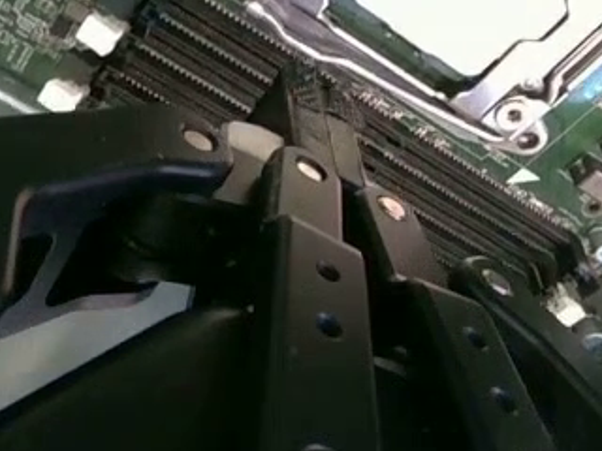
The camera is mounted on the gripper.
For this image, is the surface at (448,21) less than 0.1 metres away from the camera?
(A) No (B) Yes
(A)
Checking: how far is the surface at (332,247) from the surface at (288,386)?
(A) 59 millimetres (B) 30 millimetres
(B)
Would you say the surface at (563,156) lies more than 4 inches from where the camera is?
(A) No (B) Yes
(B)
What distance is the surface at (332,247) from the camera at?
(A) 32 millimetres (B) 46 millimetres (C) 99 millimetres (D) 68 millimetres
(C)
